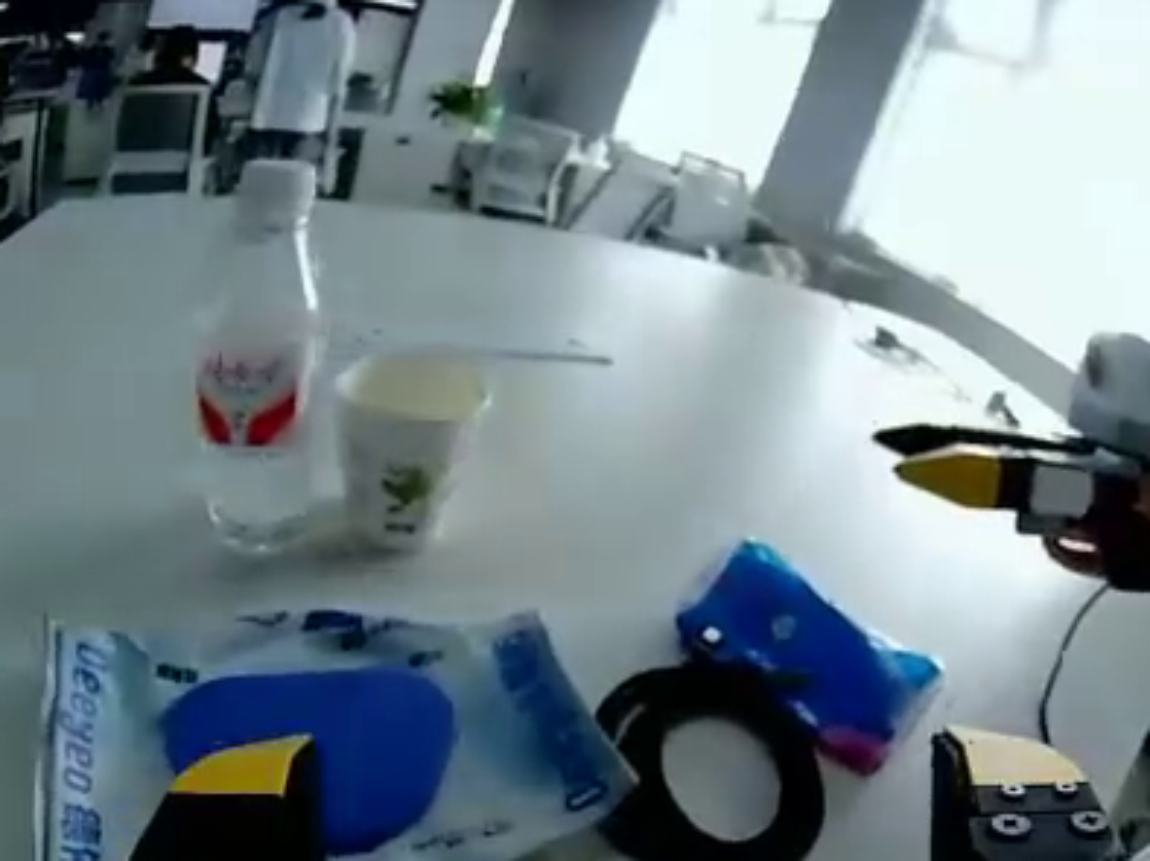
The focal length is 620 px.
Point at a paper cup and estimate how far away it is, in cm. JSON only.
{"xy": [410, 485], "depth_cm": 27.3}
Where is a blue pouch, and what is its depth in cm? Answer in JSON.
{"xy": [856, 690], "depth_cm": 28.0}
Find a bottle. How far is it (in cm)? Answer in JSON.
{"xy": [261, 348], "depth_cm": 20.6}
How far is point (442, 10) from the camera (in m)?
4.13
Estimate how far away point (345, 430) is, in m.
0.26
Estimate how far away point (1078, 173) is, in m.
1.63
